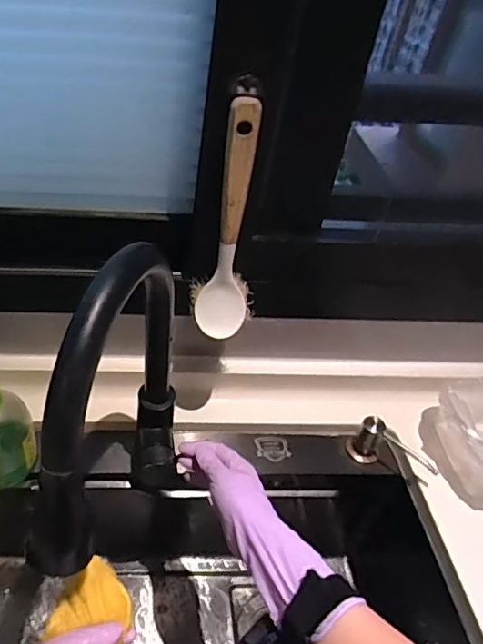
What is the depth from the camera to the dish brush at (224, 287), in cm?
53.3
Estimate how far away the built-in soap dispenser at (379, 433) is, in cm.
66.8
